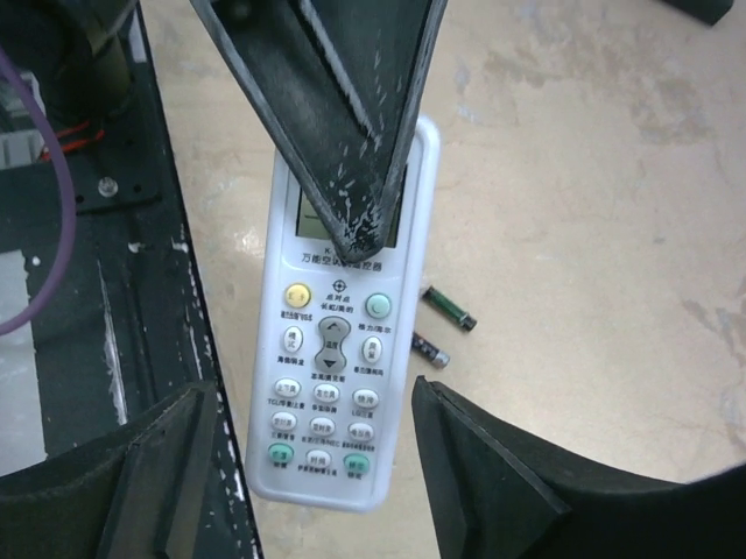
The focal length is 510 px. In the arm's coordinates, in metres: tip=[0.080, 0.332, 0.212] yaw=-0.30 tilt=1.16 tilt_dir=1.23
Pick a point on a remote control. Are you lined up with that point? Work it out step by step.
Remote control: at (330, 349)
Where the gripper would land, going straight down: (311, 381)
Error right in the image: about 0.005 m
Error up in the image: about 0.009 m
Image right, in the arm's axes = (cos(yaw), sin(yaw)) = (cos(-0.30), sin(-0.30)) = (0.955, -0.296)
Image up, in the arm's axes = (-sin(yaw), cos(yaw)) = (0.296, 0.955)
Move = error right * image right + error up * image up = 0.005 * (0.955, -0.296) + 0.009 * (0.296, 0.955) = (0.007, 0.007) m
New position = tip + move = (0.080, 0.332) + (0.007, 0.007) = (0.087, 0.339) m
Distance to move = sqrt(0.007^2 + 0.007^2) = 0.010 m
Lined up (within 0.02 m)? 0.010 < 0.02, so yes
